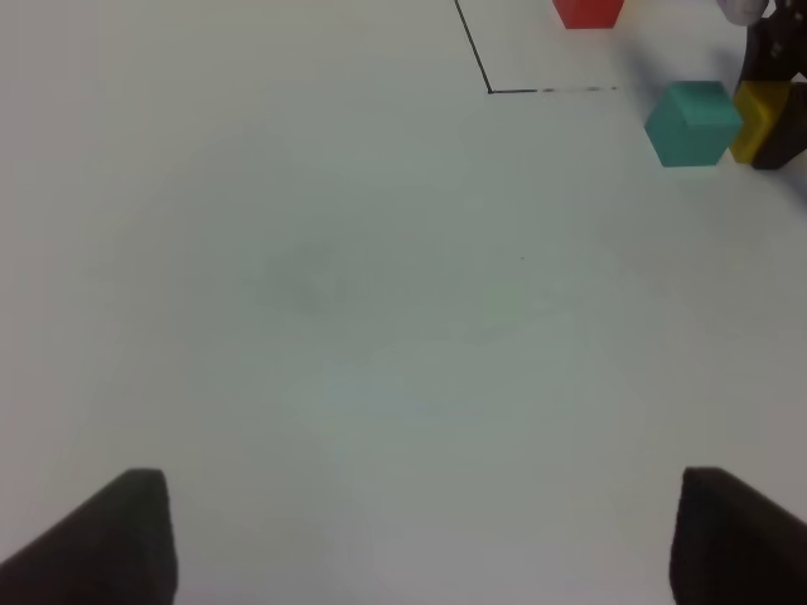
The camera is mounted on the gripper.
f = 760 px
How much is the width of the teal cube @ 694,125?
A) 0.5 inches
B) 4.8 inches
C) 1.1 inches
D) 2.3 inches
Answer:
D) 2.3 inches
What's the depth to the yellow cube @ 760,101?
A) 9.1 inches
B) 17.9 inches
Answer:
B) 17.9 inches
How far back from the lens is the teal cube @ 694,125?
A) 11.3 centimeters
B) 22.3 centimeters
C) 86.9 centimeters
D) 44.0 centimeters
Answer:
D) 44.0 centimeters
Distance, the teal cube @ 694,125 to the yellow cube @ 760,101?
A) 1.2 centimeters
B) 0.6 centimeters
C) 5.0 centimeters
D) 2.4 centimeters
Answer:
C) 5.0 centimeters
